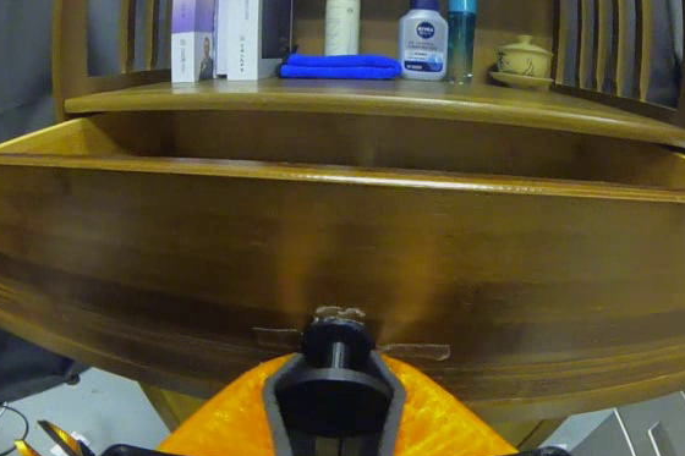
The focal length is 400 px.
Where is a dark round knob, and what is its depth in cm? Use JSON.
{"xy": [336, 385], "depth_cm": 10.3}
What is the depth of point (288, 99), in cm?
26.1
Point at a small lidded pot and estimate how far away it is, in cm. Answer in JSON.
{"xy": [524, 59], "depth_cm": 44.5}
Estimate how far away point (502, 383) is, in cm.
13.7
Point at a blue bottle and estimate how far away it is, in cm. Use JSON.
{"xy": [461, 34], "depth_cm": 44.6}
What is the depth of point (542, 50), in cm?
44.0
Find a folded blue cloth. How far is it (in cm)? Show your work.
Location: (339, 66)
Edge pixels: (280, 66), (403, 68)
Span in pixels = sqrt((403 - 280)**2 + (68 - 66)**2) = 123 px
True span ~ 13.5 cm
Depth = focal length * true span / span in pixels = 400 * 13.5 / 123 = 43.9 cm
